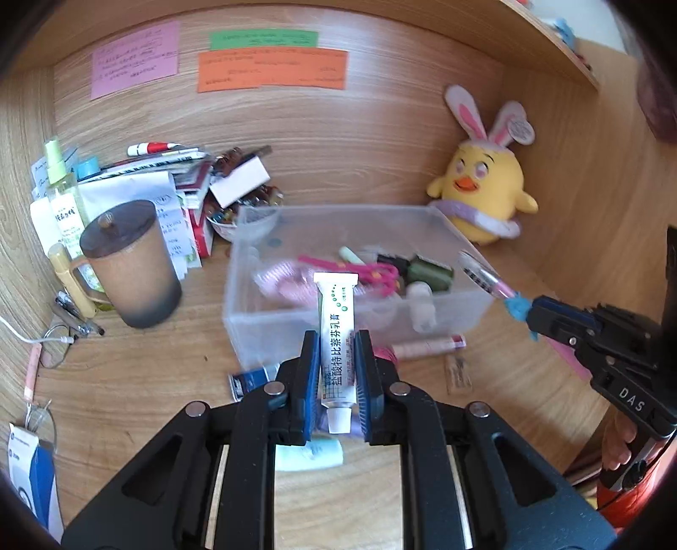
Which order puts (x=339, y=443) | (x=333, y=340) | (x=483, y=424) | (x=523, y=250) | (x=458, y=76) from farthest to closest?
(x=523, y=250) > (x=458, y=76) > (x=339, y=443) > (x=333, y=340) > (x=483, y=424)

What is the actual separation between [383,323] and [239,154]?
25.8 cm

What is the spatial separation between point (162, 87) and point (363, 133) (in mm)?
314

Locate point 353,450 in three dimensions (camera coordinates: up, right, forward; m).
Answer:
(-0.138, 0.012, 0.168)

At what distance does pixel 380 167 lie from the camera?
0.417 meters

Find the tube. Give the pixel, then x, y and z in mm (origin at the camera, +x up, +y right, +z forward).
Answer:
(337,334), at (-29, -1, 122)

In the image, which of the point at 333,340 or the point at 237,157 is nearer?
the point at 333,340

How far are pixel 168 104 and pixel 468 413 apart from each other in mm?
425

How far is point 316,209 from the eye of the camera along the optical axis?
0.966 feet

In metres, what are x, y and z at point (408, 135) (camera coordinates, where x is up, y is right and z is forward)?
(0.236, 0.120, 0.389)

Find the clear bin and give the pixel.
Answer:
(461, 313)

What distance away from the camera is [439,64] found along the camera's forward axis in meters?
0.304

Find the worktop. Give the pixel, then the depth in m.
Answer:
(127,381), 0.174 m

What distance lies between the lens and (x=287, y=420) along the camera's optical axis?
0.232ft

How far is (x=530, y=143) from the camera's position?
12.74 inches

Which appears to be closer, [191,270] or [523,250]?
[191,270]

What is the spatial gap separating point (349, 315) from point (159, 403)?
0.637 feet

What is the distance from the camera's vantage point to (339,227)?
321mm

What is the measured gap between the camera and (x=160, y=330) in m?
0.226

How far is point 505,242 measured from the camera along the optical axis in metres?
0.439
